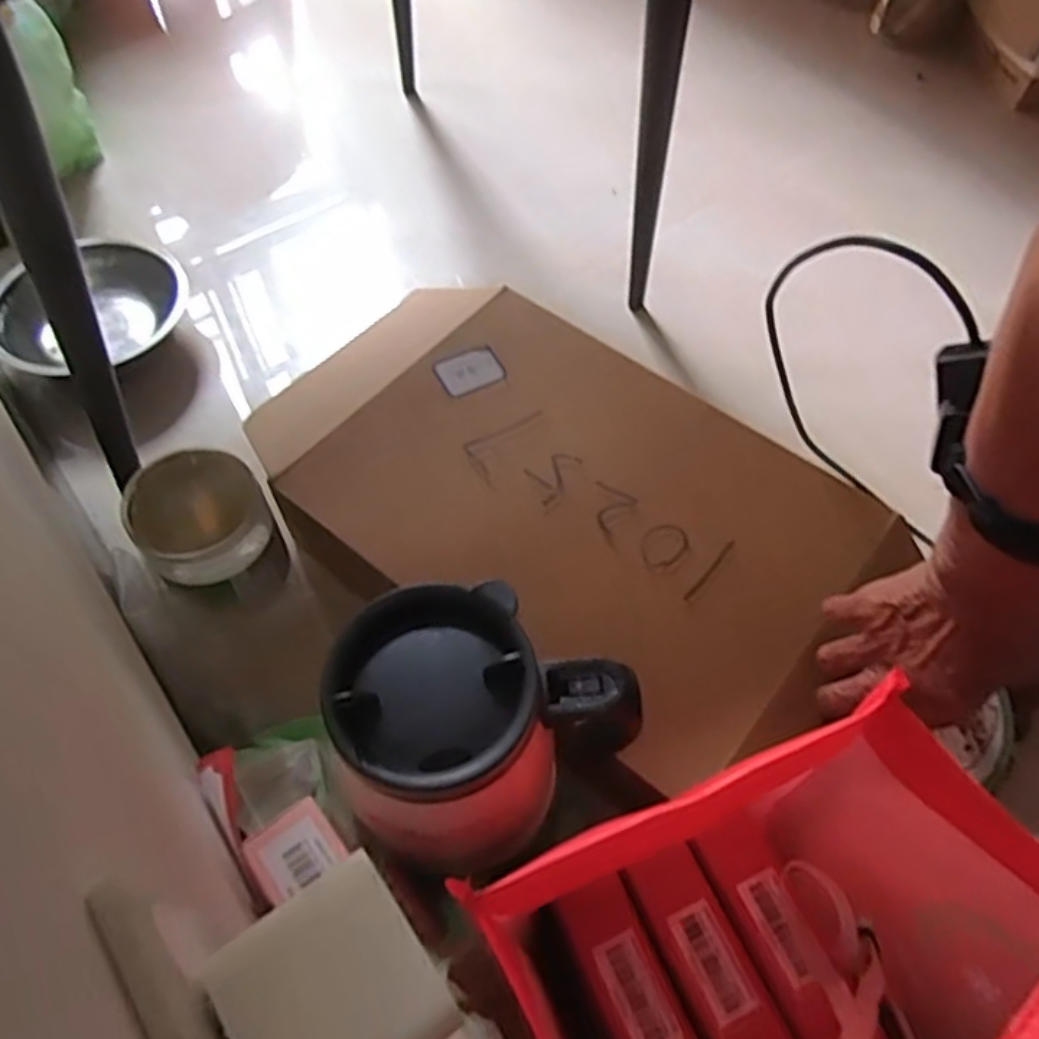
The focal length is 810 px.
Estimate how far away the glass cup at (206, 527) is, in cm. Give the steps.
Endpoints: (122, 518), (274, 518)
Real size ≈ 9.9 cm
Size in pixels = 274 − 122 = 152 px
Depth = focal length × real size ÷ size in pixels = 810 × 9.9 ÷ 152 = 52.8 cm
